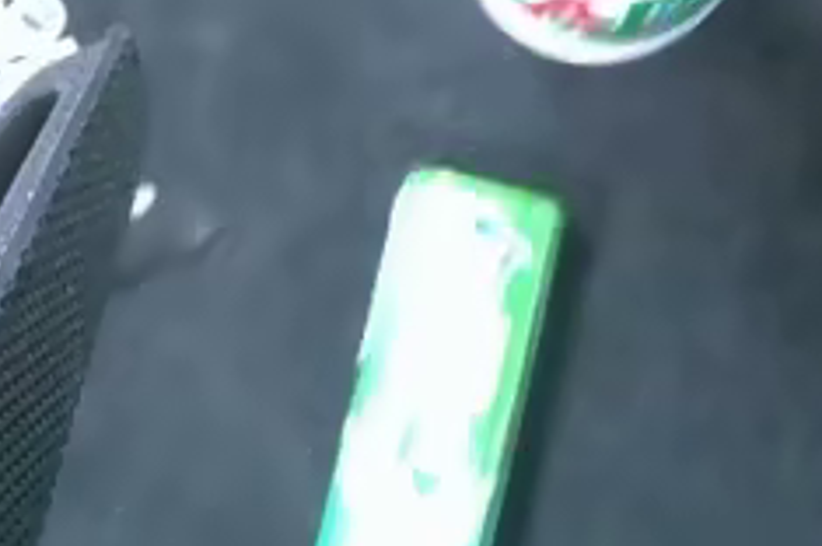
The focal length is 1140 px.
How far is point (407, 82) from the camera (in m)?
0.226
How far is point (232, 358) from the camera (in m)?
0.227
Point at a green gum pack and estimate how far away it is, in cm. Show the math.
Position in the image: (435, 411)
Edges: (351, 395), (515, 433)
Apparent size = √((515 - 351)² + (433 - 395)²) = 168 px
True size ≈ 3.1 cm
Distance from the camera = focal length · true size / apparent size = 1140 · 3.1 / 168 = 21.0 cm
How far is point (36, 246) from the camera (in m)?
0.107
